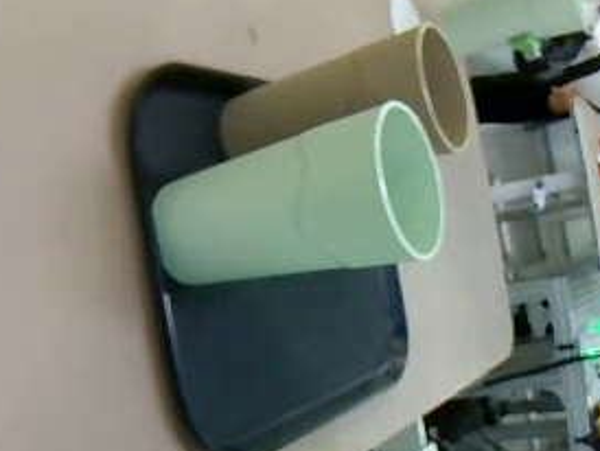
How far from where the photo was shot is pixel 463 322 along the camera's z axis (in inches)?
36.12

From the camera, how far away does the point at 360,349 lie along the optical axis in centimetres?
68.1

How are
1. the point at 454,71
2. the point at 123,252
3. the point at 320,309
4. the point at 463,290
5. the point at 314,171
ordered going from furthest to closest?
the point at 463,290
the point at 320,309
the point at 454,71
the point at 123,252
the point at 314,171

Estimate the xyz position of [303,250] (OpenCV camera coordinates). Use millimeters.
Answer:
(2, 13, 427)

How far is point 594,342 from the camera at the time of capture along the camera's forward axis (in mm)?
2514

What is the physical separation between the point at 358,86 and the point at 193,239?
0.14 meters

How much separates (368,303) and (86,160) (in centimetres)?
33.9

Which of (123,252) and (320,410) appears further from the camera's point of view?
(320,410)

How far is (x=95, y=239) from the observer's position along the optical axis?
0.44 m

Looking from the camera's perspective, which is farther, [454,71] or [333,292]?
[333,292]

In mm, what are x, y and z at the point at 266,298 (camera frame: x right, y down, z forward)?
(-25, 52, 570)

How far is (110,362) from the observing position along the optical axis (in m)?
0.43

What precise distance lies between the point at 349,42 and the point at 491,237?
41.7 cm

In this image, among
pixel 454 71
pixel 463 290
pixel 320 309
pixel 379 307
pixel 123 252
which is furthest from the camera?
pixel 463 290

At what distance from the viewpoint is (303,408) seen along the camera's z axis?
0.58m

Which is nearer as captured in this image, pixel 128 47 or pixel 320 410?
pixel 128 47

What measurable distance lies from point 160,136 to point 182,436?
0.19 m

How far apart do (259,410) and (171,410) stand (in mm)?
90

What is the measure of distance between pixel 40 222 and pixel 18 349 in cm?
6.9

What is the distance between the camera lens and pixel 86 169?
44.2 centimetres

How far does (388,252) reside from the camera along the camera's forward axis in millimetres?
409

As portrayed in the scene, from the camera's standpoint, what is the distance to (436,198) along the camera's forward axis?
458mm

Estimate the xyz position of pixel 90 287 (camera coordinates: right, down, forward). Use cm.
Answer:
(-11.4, 3.2, 42.6)
